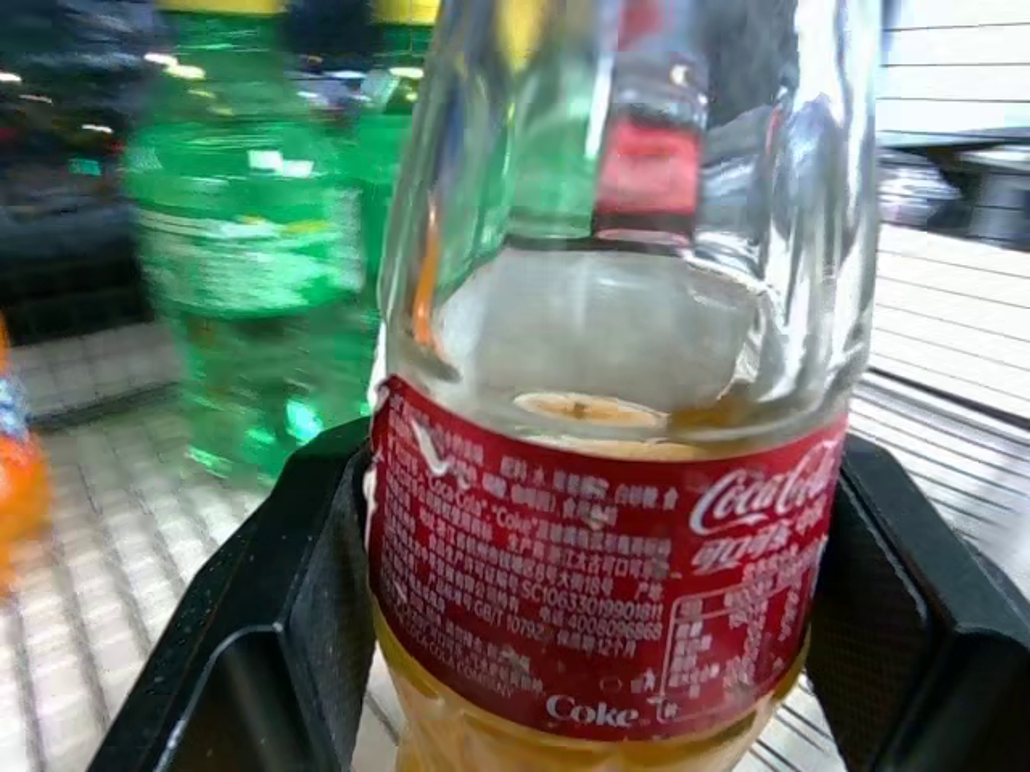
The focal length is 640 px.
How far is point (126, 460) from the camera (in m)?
0.231
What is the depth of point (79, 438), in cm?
23.8
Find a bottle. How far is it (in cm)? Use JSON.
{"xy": [567, 636], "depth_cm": 5.8}
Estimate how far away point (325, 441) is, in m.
0.080
